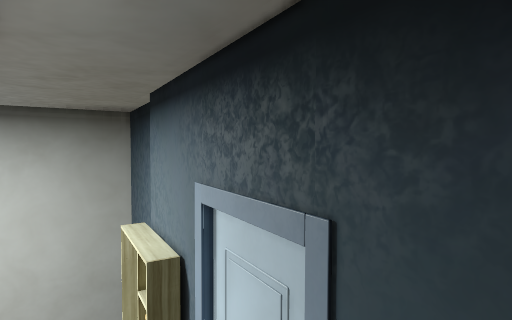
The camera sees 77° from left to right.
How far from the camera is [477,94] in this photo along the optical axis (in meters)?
0.438

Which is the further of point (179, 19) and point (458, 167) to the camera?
point (179, 19)

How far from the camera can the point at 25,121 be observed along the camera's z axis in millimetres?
2844

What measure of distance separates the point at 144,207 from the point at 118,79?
4.571 ft

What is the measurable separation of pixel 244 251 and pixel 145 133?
6.160 ft

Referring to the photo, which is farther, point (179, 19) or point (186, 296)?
point (186, 296)

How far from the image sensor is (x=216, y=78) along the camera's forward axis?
1.187 meters

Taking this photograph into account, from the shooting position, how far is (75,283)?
3.094 m

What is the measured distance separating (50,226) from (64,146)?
0.752 meters

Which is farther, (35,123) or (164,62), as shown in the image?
(35,123)

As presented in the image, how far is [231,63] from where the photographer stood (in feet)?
3.537

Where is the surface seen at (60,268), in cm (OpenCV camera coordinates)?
(-184.5, 102.4, 302.5)

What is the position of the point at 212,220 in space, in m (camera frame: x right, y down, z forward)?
(-0.182, 0.253, 1.341)

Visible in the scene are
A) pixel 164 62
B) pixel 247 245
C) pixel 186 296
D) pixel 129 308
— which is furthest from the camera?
pixel 129 308

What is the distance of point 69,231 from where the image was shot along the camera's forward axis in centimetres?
305.1

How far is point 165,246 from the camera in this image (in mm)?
1704

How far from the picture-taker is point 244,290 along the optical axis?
1103mm

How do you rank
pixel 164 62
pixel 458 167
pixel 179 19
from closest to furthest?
pixel 458 167 < pixel 179 19 < pixel 164 62

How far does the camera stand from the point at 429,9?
0.493 meters

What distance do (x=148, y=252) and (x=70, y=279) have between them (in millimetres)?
2034

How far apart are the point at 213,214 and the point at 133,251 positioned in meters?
1.150

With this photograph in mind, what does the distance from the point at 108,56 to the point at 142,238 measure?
1.051m

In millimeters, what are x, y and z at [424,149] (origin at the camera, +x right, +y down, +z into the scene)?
(265, -16, 504)
